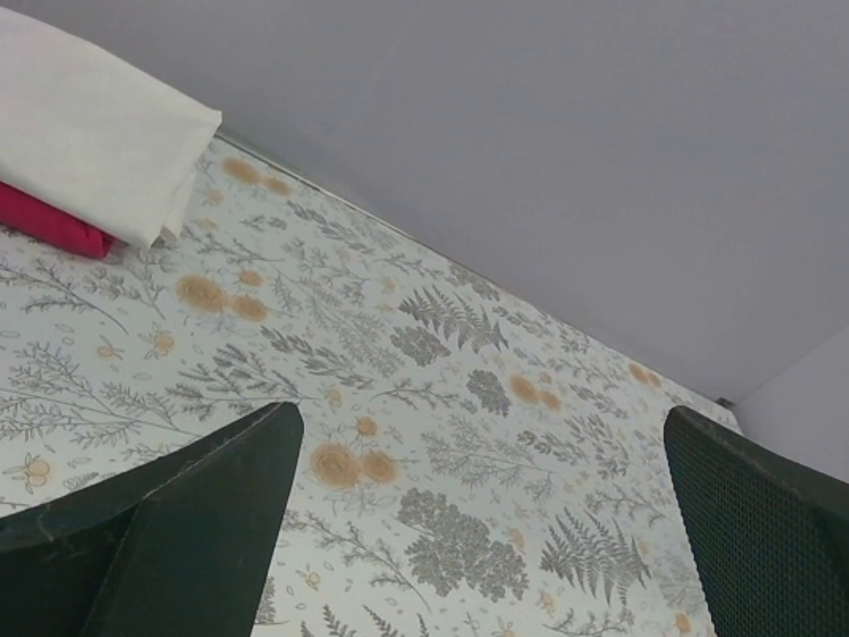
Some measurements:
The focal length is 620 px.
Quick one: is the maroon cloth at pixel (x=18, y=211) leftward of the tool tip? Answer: Yep.
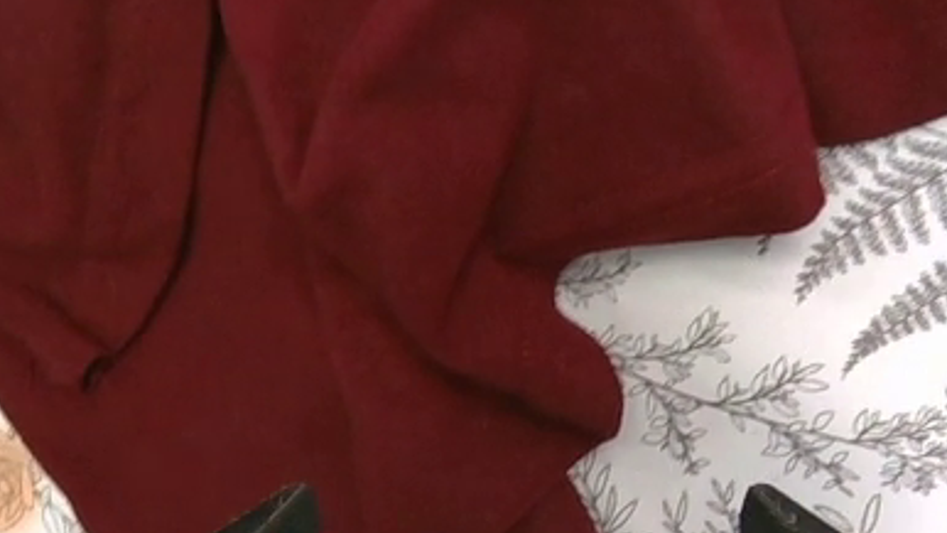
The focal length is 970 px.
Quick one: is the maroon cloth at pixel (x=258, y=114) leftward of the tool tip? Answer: Yep.
